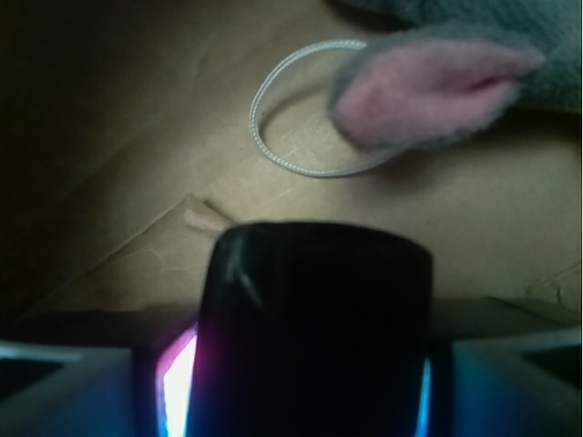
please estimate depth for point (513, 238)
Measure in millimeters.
About 64 millimeters from the camera.
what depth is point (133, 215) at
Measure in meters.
Roughly 0.086 meters.
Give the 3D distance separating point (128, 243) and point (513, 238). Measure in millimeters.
Roughly 99 millimeters in a straight line.
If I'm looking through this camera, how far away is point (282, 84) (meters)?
Its depth is about 0.076 meters.
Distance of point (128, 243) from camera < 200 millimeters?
Yes.
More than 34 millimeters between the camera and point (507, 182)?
Yes.
